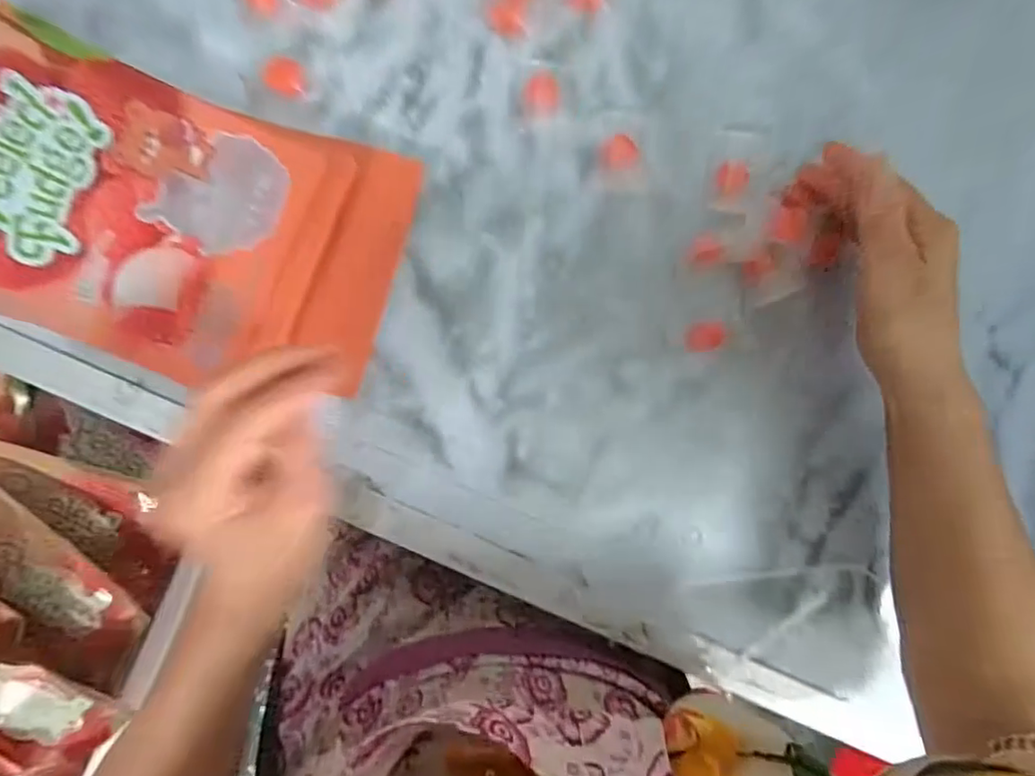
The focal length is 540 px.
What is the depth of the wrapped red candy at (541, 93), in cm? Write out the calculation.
Edge pixels: (542, 70), (542, 115)
True size ≈ 2.9 cm
Apparent size = 115 - 70 = 45 px
Distance from the camera = focal length * true size / apparent size = 540 * 2.9 / 45 = 34.8 cm
